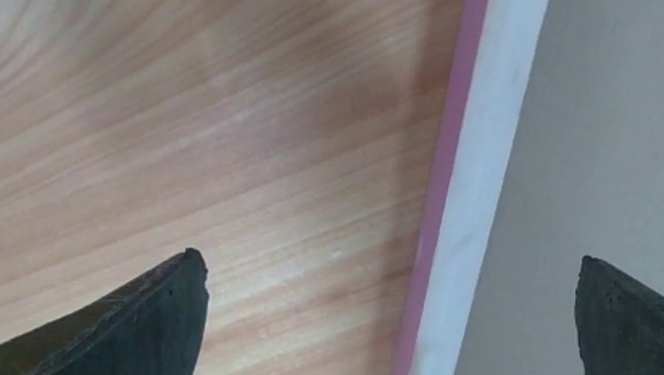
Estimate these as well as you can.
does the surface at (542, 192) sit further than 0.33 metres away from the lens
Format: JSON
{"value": false}
